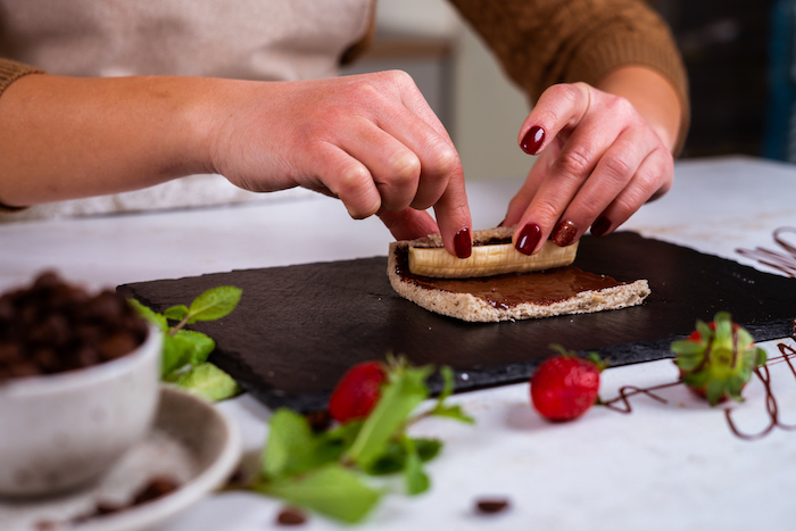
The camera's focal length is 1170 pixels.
In this picture, how far from the camera is the strawberry at pixel (x=718, y=359) in millimetres?
449 millimetres
Kindly provide the distance between the green herb sprig at pixel (x=355, y=448) and the strawberry at pixel (x=718, y=359). Give it in millimetres.
152 millimetres
From where the camera sits, does the green herb sprig at pixel (x=355, y=448) lie nearer than the sliced banana at pixel (x=488, y=260)? True or false?
true
Give me the depth of the slice of bread at pixel (x=491, y=309). Give it in millimetres.
536 millimetres
Tell me if the spot at (x=607, y=420) is nearer to the camera than 900 millimetres. True or false?
true
